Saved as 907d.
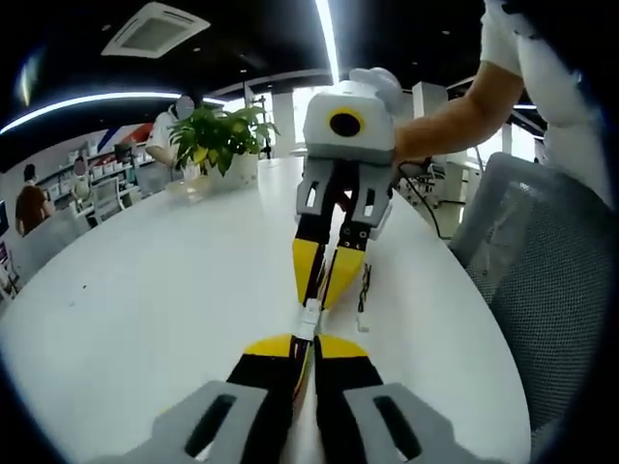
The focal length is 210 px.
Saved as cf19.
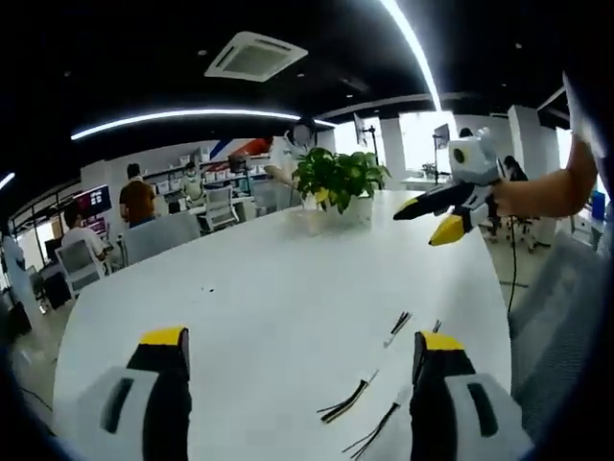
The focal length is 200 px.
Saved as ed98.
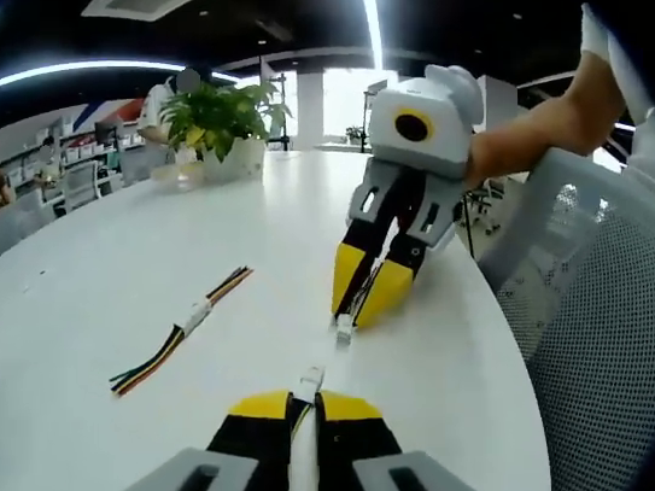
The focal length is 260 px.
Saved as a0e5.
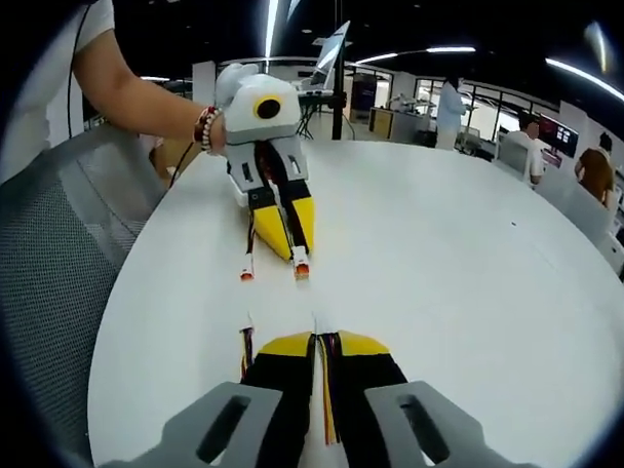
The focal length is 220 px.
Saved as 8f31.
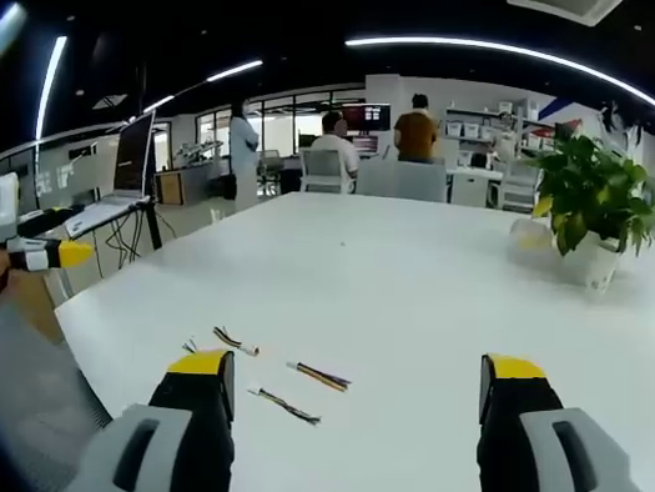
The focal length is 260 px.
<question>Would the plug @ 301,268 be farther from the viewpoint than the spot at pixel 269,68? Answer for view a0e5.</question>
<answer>No.</answer>
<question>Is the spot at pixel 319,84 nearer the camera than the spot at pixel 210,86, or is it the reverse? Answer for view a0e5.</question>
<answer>The spot at pixel 319,84.</answer>
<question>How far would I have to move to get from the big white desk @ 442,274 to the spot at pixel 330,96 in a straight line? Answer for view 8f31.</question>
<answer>6108 mm.</answer>
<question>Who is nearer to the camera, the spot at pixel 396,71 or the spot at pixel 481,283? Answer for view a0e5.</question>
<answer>The spot at pixel 481,283.</answer>
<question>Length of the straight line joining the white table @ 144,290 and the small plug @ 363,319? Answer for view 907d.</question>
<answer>268 mm.</answer>
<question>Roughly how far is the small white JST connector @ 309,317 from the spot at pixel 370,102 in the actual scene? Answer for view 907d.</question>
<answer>159 mm.</answer>
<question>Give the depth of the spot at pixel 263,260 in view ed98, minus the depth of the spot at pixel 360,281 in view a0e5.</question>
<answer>78 mm.</answer>
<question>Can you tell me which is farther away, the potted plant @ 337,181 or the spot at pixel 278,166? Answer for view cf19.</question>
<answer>The spot at pixel 278,166.</answer>
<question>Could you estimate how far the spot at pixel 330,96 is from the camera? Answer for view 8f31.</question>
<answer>5467 mm.</answer>
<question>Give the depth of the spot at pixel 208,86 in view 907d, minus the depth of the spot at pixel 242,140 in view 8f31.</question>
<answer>1091 mm.</answer>
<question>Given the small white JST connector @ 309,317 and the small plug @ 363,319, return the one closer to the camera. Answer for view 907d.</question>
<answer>The small white JST connector.</answer>
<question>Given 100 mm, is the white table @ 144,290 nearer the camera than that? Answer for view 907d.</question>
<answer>No.</answer>
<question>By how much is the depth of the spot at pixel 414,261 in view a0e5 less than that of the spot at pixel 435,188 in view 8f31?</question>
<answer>1010 mm.</answer>
